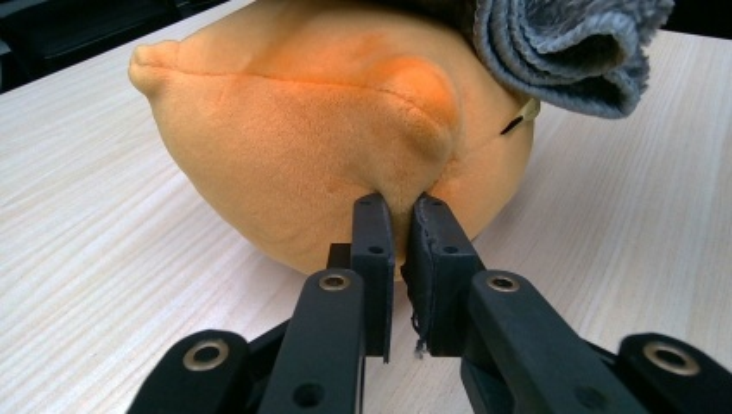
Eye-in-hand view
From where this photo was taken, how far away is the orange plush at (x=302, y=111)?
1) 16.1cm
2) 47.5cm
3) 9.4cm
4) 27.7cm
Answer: 3
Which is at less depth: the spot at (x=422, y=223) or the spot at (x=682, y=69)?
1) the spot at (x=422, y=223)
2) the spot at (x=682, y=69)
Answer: 1
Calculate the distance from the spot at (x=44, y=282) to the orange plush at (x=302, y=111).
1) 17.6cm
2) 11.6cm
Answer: 1
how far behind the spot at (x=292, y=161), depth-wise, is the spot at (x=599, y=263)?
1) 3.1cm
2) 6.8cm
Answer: 2
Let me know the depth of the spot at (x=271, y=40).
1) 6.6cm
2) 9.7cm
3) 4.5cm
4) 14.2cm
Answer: 2
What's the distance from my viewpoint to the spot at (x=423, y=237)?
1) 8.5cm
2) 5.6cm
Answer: 1
